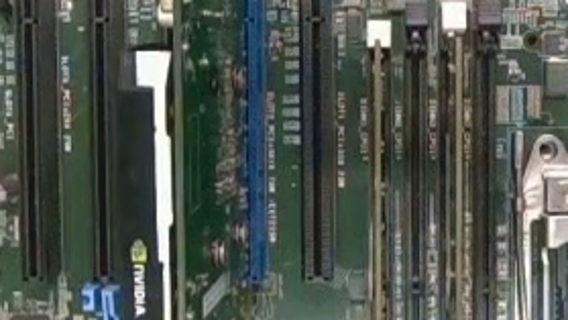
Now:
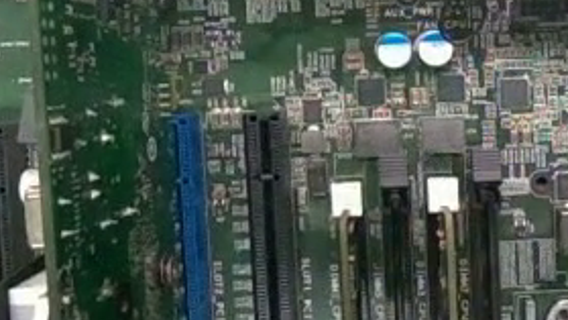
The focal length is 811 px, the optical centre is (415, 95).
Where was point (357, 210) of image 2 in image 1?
[387, 43]
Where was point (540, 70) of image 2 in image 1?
out of view
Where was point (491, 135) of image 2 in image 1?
[493, 0]
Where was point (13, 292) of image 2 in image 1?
[141, 54]
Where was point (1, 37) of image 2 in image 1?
out of view
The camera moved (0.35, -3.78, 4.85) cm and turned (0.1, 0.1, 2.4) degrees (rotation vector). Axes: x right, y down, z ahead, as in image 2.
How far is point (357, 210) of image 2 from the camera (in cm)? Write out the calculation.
Match in image 1: (387, 43)
Lens distortion: small
Without the rotation = (387, 43) rotated by (-0.1, -0.1, -2.4) degrees = (383, 46)
Shift in y = 46 − 210 = -164 px
Pixels from centre = 46 − 95 = -49 px
Depth = (focal length × move down − pixels from centre × move ahead) ÷ shift = (811 × (-3.78) − (-49) × 4.85) ÷ (-164) = (-3065.58 − (-237.65)) ÷ (-164) = -2827.93 ÷ (-164) = 17.2 cm
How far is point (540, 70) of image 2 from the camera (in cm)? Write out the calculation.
Match in image 1: out of view, so can't triangulate
Depth ≈ 18.9 cm
